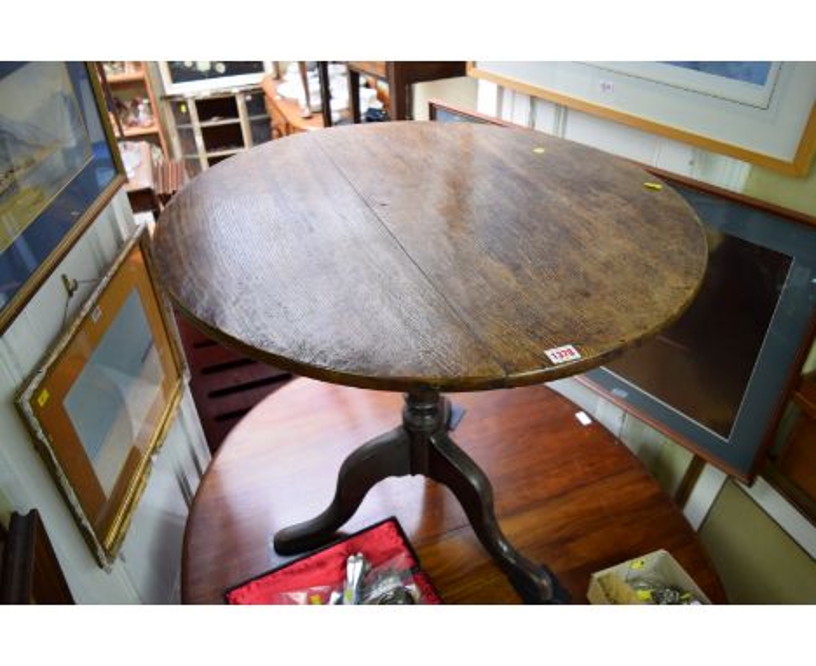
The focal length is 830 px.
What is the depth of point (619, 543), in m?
1.360
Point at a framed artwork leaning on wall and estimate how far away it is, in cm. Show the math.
Location: (108, 400)
Opposite edges: (98, 560), (140, 232)
Span in the image = sqrt((140 - 98)**2 + (560 - 232)**2) = 331 px
Actual span ~ 50.9 cm
Depth = focal length * actual span / span in the image = 830 * 50.9 / 331 = 127.6 cm
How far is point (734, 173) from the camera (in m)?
1.249
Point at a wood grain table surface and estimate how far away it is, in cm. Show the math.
Location: (428, 253)
Opposite edges: (156, 253), (705, 258)
Span in the image = sqrt((705 - 156)**2 + (258 - 253)**2) = 549 px
Actual span ~ 68.6 cm
Depth = focal length * actual span / span in the image = 830 * 68.6 / 549 = 103.7 cm
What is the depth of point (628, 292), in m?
0.968
